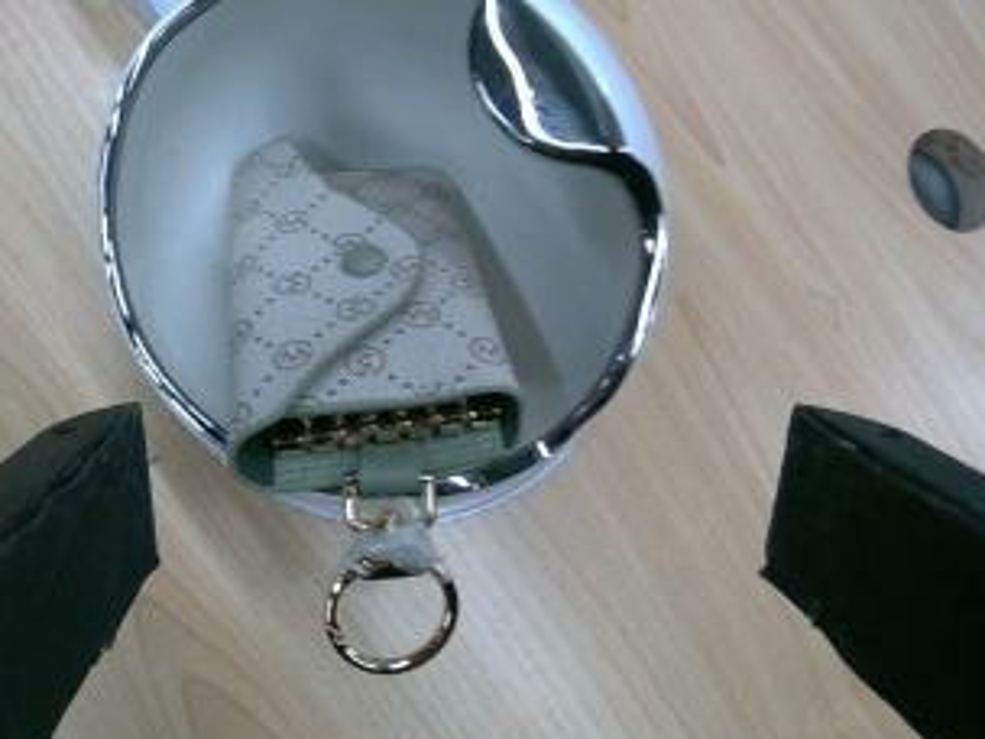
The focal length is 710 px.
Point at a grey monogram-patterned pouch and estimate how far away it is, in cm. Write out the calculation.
Position in the image: (374, 380)
Opposite edges: (234, 316), (490, 316)
Apparent size = 490 - 234 = 256 px
Physical size: about 5.8 cm
Distance = focal length * physical size / apparent size = 710 * 5.8 / 256 = 16.1 cm
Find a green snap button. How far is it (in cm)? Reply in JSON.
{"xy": [364, 257], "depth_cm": 16.4}
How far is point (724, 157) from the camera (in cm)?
28.9
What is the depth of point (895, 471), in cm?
7.3
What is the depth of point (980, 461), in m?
0.293
